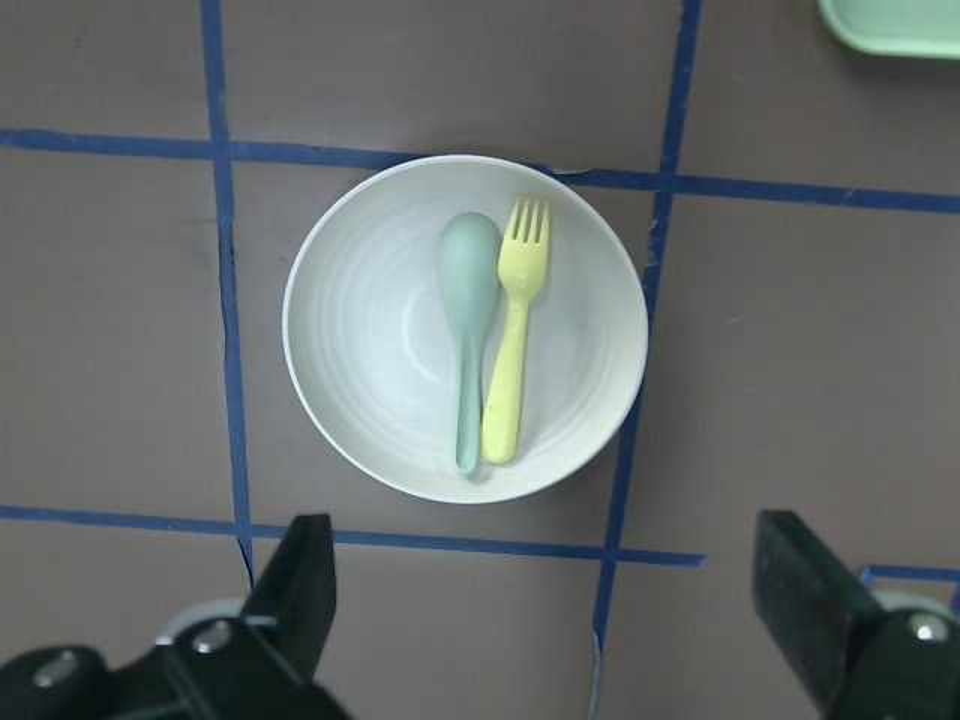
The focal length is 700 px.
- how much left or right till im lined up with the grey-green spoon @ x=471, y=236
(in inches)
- Left by 1.1 inches.
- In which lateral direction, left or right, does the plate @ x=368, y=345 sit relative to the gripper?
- Left.
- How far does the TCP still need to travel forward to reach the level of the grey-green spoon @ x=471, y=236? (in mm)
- 239 millimeters.
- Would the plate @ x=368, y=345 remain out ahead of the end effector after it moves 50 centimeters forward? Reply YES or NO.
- NO.
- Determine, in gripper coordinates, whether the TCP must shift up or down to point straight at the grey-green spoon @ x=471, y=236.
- Up.
